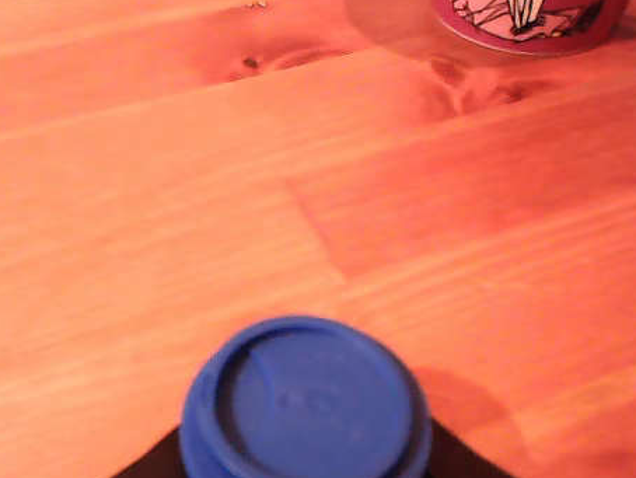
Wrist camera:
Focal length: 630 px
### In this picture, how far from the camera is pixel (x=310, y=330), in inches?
3.7 inches.

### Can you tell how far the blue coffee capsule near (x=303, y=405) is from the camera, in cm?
8.5 centimeters.

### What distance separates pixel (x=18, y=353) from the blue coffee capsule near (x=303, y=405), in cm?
8.7 centimeters.

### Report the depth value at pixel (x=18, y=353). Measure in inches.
5.5 inches.

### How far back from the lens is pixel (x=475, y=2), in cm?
22.6 centimeters.

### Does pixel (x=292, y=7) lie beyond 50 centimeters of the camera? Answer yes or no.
No.

